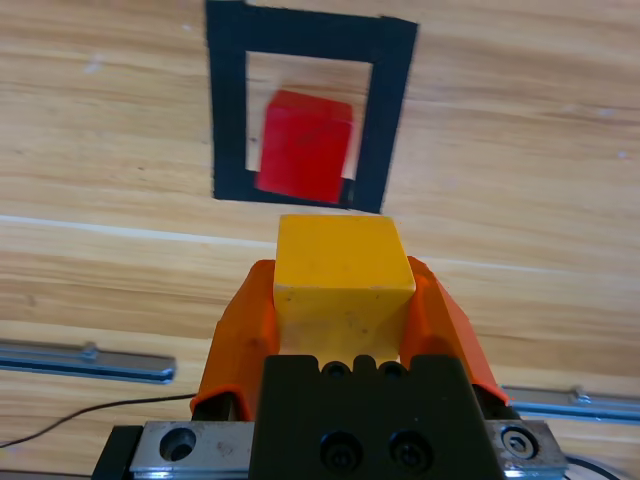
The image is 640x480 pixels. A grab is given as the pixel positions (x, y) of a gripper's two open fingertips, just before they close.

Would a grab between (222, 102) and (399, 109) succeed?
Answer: Yes

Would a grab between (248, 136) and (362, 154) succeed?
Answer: Yes

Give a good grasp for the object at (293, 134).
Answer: [[248, 128], [365, 150]]

